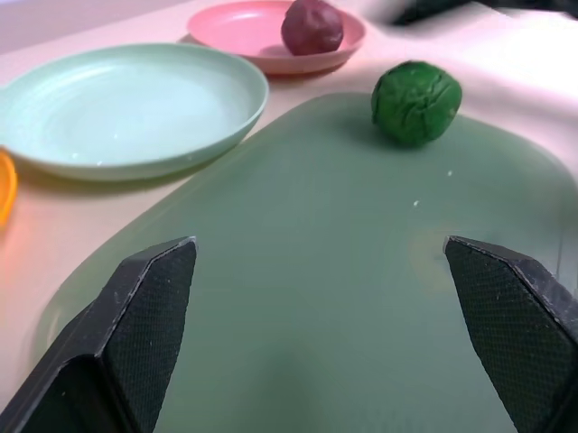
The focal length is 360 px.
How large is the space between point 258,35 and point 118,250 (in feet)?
1.07

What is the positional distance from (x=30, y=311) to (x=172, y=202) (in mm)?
88

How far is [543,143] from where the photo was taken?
0.884 ft

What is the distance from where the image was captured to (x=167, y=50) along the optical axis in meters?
0.34

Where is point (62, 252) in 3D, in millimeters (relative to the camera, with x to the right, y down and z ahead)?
(-118, 18, 184)

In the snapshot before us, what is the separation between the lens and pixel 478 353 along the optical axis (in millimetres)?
86

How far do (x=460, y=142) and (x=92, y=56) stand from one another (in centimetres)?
32.3

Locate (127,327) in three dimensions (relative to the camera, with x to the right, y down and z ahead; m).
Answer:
(-0.029, 0.020, 0.063)

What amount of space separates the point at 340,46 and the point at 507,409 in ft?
1.29

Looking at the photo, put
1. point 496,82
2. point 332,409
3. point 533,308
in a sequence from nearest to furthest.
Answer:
point 533,308 → point 332,409 → point 496,82

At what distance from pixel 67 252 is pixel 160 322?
0.461ft

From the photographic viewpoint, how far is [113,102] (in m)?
0.29

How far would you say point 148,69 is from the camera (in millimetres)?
333

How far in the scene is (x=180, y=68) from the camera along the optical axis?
0.34 m

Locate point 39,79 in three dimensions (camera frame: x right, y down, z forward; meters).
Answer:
(-0.205, -0.114, 0.289)

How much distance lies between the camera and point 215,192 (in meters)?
0.22

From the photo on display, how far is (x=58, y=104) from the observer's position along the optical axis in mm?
285

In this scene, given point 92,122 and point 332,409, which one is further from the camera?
point 92,122

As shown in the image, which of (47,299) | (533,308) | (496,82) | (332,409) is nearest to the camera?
(533,308)

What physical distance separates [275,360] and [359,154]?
15.9 centimetres

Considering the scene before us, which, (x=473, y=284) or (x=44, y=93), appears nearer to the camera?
(x=473, y=284)

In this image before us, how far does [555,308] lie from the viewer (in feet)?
0.20
